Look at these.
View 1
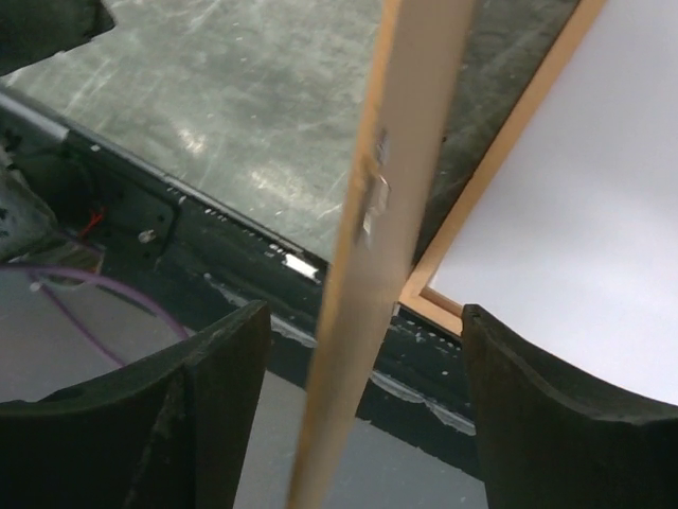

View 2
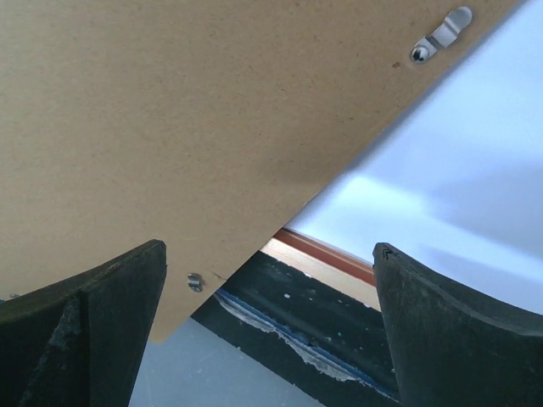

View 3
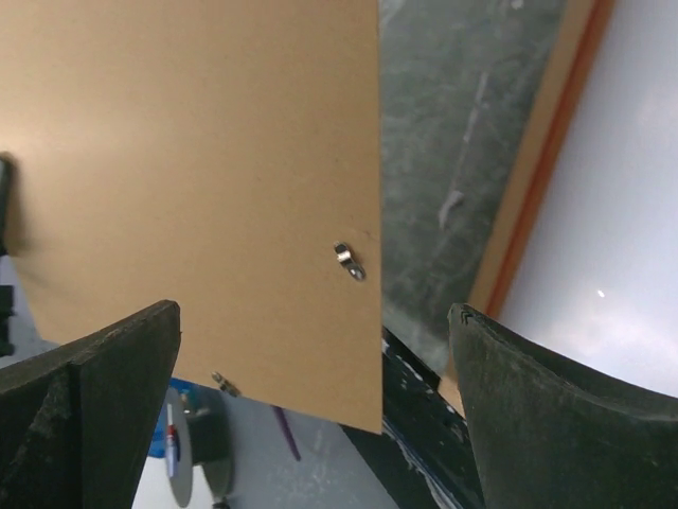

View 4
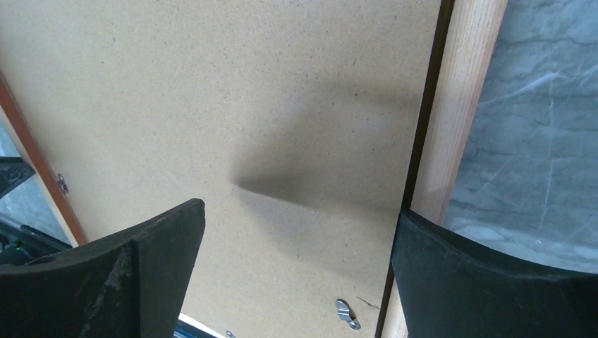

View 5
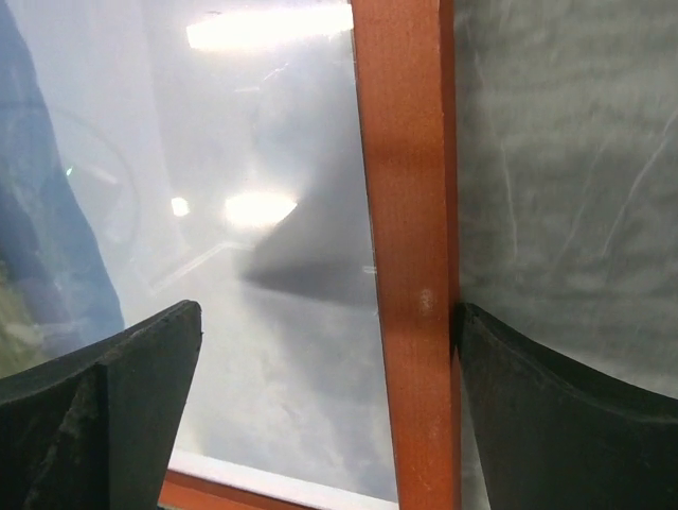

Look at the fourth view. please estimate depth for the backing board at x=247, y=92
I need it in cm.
14.1

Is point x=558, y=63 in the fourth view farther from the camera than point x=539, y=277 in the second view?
no

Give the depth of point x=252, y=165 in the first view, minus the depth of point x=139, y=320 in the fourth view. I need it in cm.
30.8

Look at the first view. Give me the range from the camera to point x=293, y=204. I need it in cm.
40.2

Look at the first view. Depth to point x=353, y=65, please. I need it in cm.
35.6

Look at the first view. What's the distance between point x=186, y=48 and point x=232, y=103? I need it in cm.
5.5

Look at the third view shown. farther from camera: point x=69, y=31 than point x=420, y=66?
no

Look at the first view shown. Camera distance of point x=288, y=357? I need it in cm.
44.4

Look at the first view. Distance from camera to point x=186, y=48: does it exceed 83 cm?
no

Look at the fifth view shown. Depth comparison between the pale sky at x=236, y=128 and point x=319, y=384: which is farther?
point x=319, y=384

